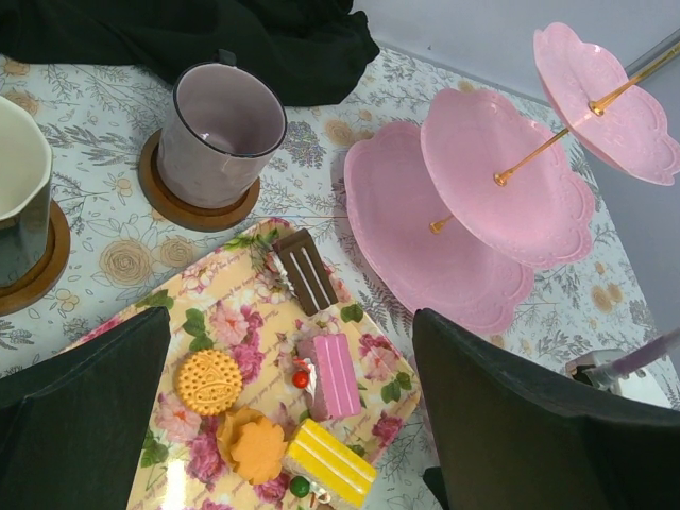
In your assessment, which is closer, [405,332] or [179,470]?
[179,470]

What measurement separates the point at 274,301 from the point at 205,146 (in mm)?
145

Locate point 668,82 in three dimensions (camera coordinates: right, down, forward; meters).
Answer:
(0.523, -0.276, 0.777)

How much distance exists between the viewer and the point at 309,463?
31.6cm

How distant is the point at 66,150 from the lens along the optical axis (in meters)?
0.354

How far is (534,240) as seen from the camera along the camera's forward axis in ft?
1.438

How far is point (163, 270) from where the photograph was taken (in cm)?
35.4

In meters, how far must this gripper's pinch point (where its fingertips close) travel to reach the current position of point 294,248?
0.228

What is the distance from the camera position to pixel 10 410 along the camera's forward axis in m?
0.064

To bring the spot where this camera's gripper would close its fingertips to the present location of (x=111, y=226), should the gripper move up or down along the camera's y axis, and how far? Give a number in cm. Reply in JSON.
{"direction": "up", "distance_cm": 4.3}

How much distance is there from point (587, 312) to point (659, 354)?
377mm

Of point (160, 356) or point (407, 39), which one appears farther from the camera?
point (407, 39)

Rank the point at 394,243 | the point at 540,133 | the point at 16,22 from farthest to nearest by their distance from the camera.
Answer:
the point at 540,133, the point at 394,243, the point at 16,22

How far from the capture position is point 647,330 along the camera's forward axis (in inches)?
26.84

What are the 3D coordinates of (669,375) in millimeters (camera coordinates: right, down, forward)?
(449, 166, 661)

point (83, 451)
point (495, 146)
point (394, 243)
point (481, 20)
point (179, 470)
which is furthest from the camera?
point (481, 20)

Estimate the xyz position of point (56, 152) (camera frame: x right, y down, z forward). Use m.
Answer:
(-0.229, -0.083, 0.349)

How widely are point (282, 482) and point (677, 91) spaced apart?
2.737 feet

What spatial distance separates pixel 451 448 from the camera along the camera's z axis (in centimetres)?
11.7

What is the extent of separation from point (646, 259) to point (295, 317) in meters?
0.653

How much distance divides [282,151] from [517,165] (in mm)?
233

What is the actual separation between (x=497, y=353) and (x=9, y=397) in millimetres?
97

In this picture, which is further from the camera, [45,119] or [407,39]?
[407,39]

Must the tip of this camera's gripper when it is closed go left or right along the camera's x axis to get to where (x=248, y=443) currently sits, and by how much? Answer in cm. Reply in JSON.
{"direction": "left", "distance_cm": 4.6}

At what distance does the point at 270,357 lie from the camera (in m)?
0.366

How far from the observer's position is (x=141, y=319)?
123 millimetres

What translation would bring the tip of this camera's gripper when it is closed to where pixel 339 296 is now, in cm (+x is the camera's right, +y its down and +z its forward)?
(1.4, 1.8, 27.2)
